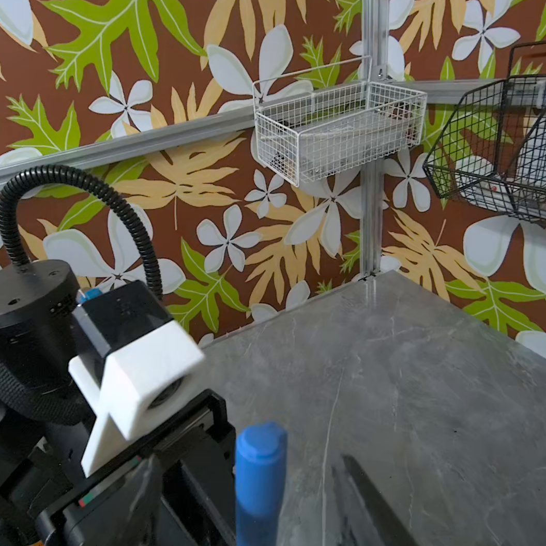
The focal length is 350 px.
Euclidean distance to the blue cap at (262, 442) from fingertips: 0.6 inches
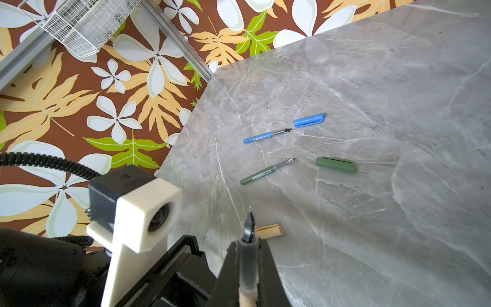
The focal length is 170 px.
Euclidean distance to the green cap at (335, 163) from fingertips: 8.9 inches
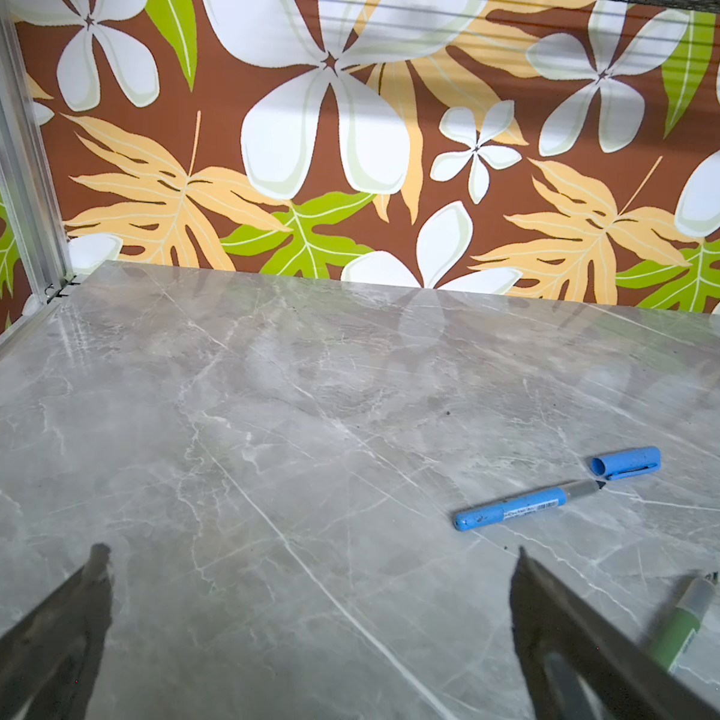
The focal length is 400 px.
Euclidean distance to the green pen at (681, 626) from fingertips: 9.4 inches
